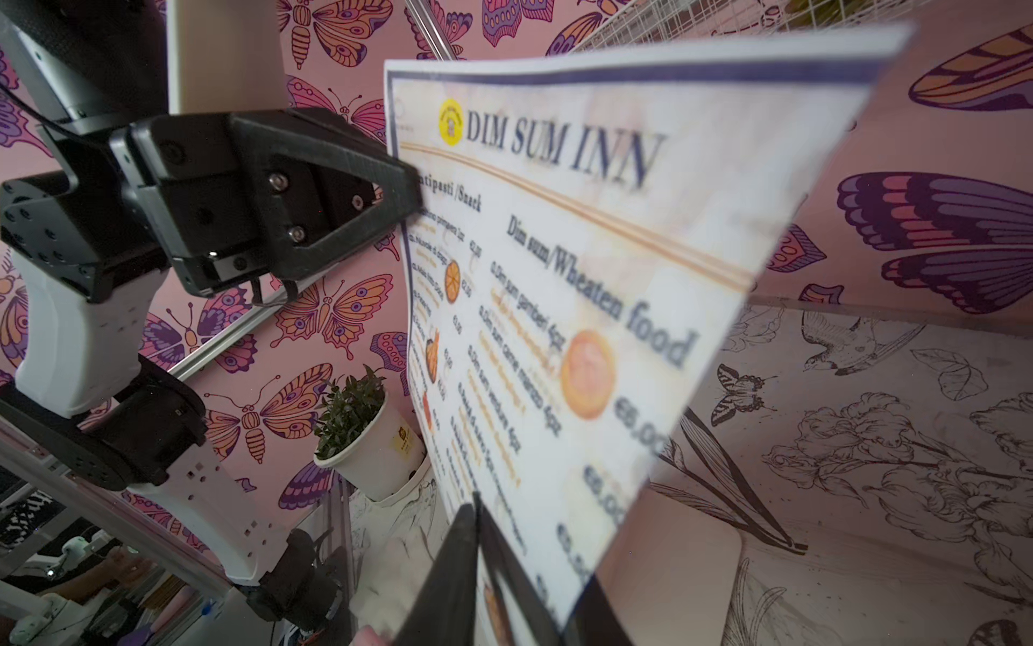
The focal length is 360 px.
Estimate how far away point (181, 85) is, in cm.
14.3
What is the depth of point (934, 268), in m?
0.39
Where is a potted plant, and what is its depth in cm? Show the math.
Pixel: (371, 447)
Opposite edges: (329, 387), (393, 493)
Size in pixels = √((393 − 329)² + (493 − 387)²) = 124 px
Real size ≈ 21.5 cm
Distance = focal length × real size / size in pixels = 360 × 21.5 / 124 = 62.4 cm
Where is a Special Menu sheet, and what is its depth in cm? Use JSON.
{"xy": [618, 173], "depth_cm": 5.1}
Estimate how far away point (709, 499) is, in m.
0.38
